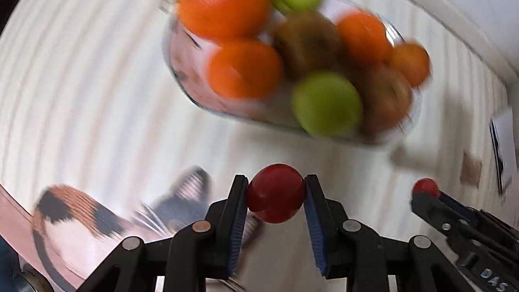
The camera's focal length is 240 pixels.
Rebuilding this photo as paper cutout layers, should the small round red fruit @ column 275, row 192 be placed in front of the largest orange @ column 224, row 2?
Yes.
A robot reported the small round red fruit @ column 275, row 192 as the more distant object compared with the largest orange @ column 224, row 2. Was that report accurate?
No.
